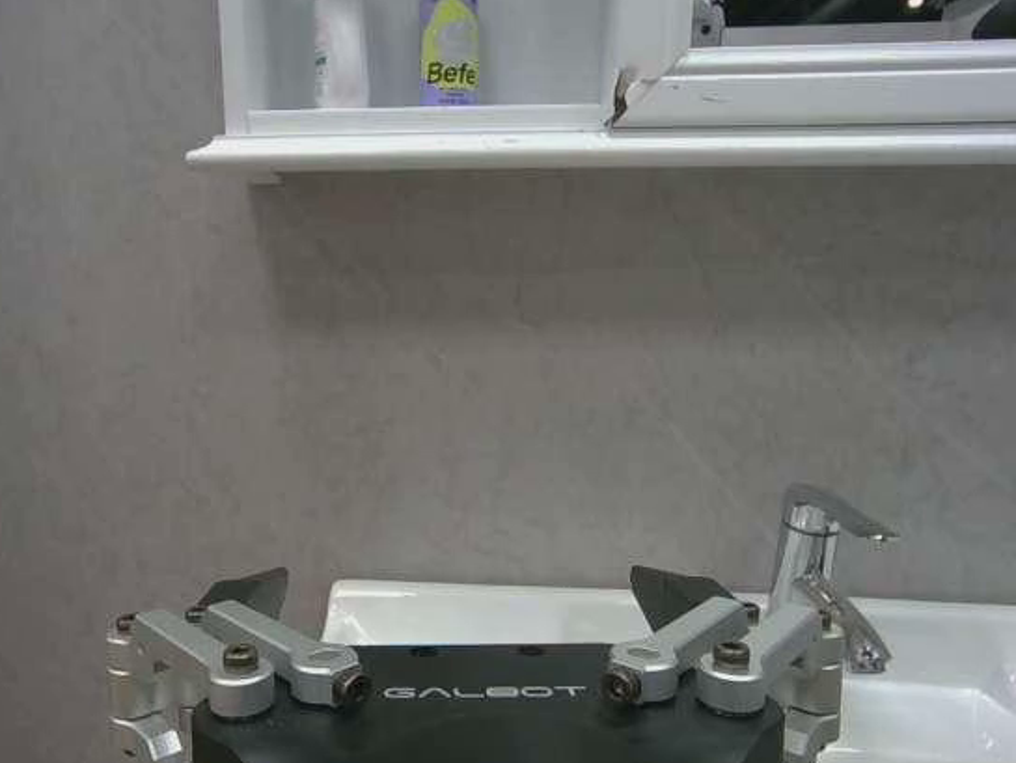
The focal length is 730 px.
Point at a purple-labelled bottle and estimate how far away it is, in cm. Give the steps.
Pixel: (450, 62)
Edge pixels: (422, 30), (478, 30)
Size in the image = 478 - 422 = 56 px
Actual size ≈ 4.0 cm
Distance = focal length × actual size / size in the image = 730 × 4.0 / 56 = 52.1 cm
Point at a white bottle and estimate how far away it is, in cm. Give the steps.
Pixel: (342, 71)
Edge pixels: (315, 32), (363, 30)
Size in the image = √((363 - 315)² + (32 - 30)²) = 48 px
Actual size ≈ 3.6 cm
Distance = focal length × actual size / size in the image = 730 × 3.6 / 48 = 54.8 cm
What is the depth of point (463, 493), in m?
0.673
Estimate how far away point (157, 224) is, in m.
0.652
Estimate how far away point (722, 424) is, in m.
0.636
